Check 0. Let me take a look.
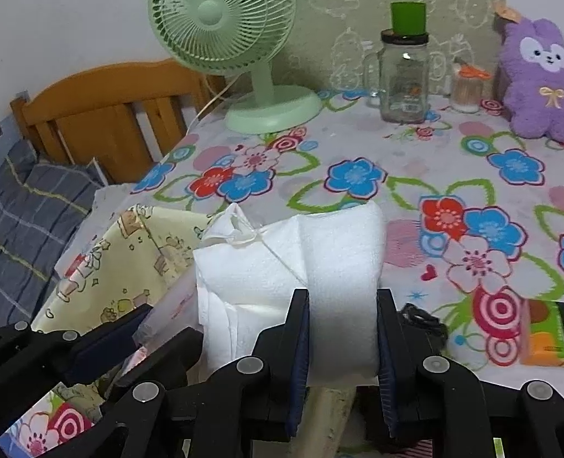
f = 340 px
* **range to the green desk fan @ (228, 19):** 37.6 centimetres
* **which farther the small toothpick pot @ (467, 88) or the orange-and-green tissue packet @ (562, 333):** The small toothpick pot
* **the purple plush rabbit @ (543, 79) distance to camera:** 36.2 centimetres
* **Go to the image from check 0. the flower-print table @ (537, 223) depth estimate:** 29.1 centimetres
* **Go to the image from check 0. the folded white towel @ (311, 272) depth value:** 12.7 centimetres
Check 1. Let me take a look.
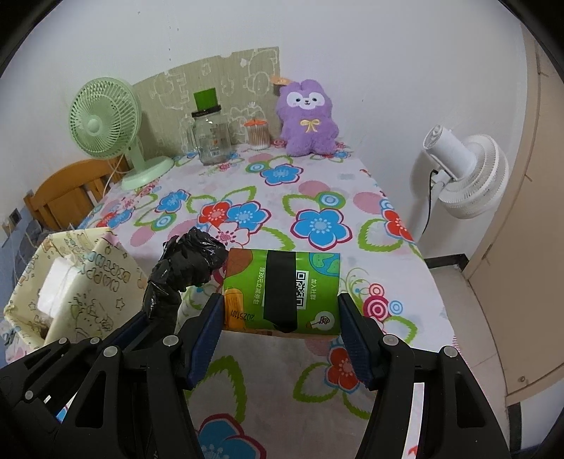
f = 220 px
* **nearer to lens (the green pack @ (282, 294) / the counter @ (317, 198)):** The green pack
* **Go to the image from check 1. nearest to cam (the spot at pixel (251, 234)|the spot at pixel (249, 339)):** The spot at pixel (249, 339)
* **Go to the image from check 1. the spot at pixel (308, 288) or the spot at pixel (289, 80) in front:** The spot at pixel (308, 288)
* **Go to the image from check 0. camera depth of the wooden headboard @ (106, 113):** 82.6 centimetres
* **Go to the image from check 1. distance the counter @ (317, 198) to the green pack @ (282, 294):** 25.4 centimetres
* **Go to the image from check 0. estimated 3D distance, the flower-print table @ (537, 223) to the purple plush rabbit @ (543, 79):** 25.9 centimetres
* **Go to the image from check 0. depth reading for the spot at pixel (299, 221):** 13.6 centimetres
